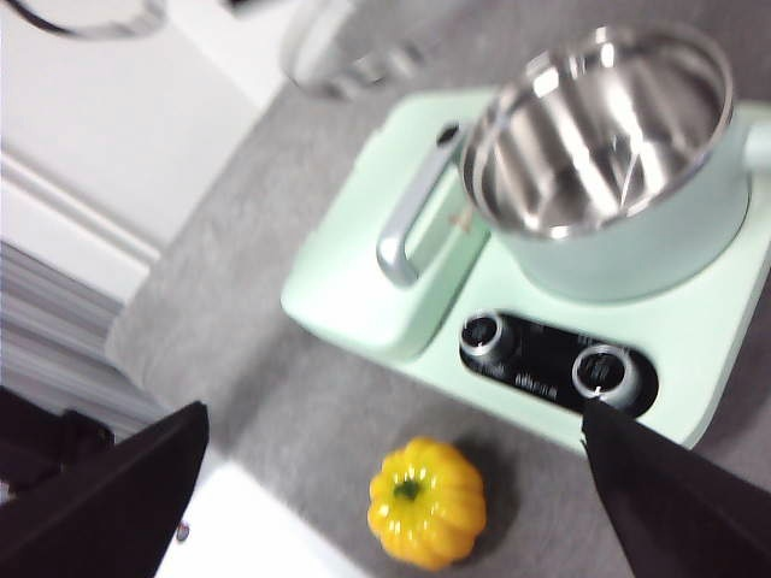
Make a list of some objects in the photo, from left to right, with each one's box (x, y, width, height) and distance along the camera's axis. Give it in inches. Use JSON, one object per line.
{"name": "light green toy stove", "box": [282, 89, 489, 361], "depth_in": 15.7}
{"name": "yellow pumpkin", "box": [367, 437, 118, 134], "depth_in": 13.9}
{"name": "metal pot", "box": [461, 26, 310, 275], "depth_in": 14.0}

